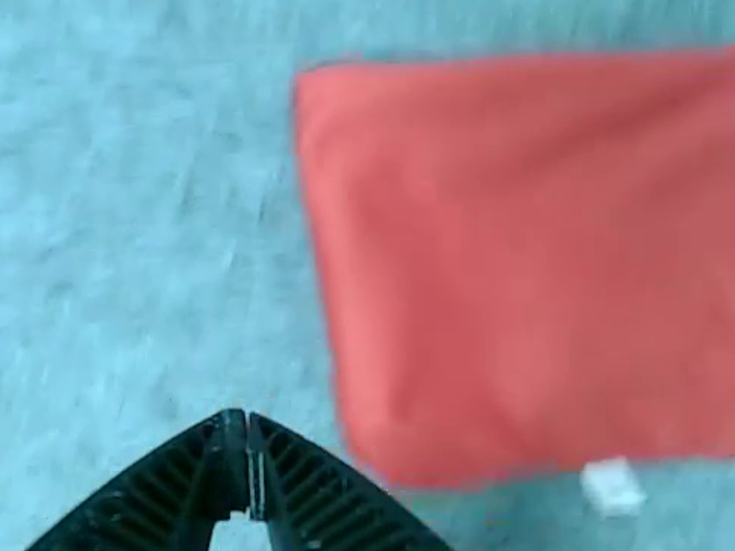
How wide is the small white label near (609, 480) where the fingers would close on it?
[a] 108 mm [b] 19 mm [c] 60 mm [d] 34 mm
[b]
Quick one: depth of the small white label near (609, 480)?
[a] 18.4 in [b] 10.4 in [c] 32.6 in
[b]
